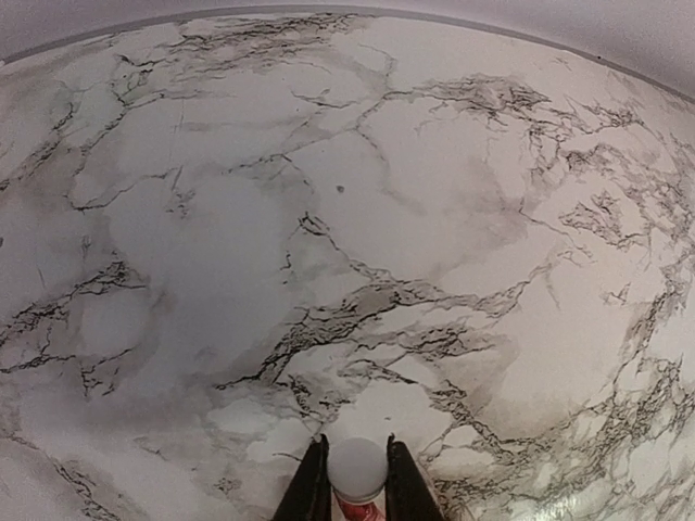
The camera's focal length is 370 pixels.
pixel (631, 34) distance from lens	260 mm.
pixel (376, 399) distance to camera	149 mm.
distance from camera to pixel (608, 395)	175 mm.
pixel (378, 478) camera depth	72 mm.
